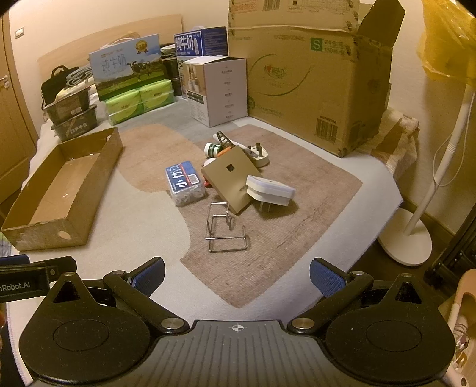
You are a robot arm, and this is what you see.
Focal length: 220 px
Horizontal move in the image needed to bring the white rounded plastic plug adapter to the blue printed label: left.
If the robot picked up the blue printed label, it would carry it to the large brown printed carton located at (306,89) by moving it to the right in the frame.
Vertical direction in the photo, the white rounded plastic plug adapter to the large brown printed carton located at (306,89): up.
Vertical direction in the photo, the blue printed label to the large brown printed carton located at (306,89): up.
